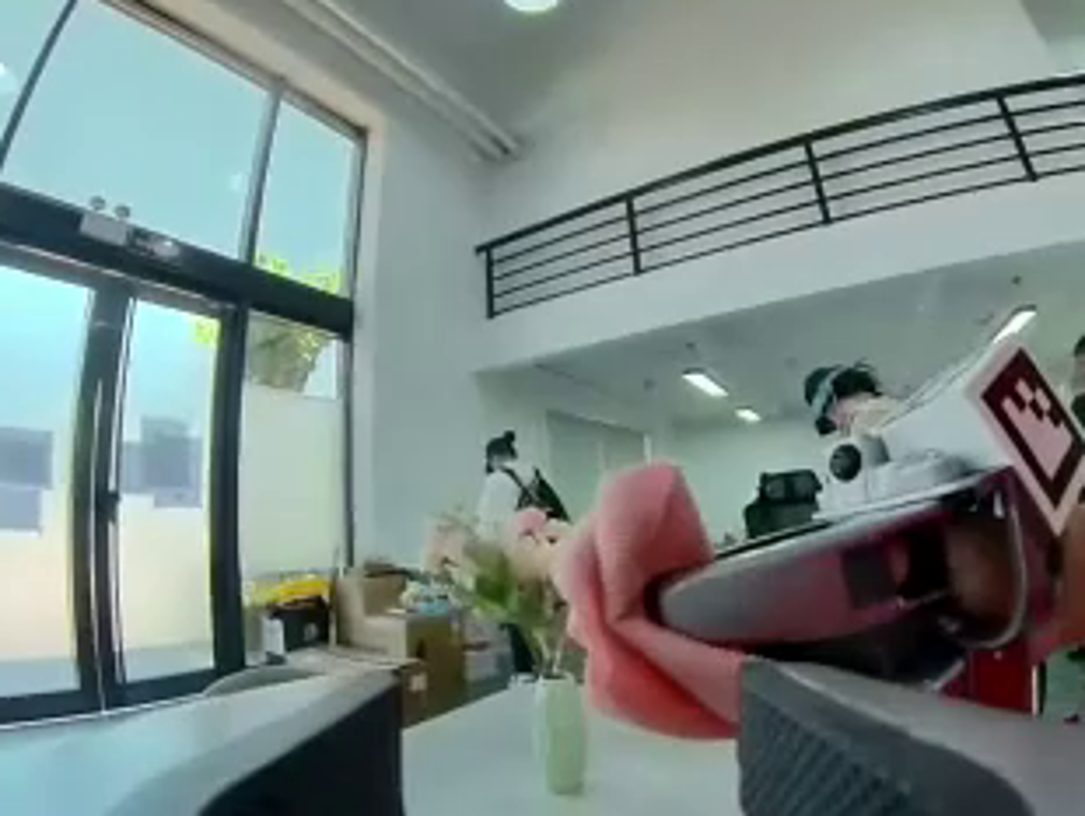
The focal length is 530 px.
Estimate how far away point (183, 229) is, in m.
2.863
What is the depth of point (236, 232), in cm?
322.2
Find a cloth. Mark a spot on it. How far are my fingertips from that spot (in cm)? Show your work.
Where the fingertips would meet: at (613, 665), depth ≈ 11.0 cm
Cloth: at (677, 684), depth ≈ 14.9 cm
Forward = object depth - fingertip depth = 14.9 - 11.0 = 3.9 cm
Right of the fingertips ≈ 2.2 cm
Down from the fingertips ≈ 2.6 cm
Distance = √(forward² + right² + down²) = √(3.9² + 2.2² + 2.6²) = 5.2 cm
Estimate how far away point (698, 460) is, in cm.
728.1
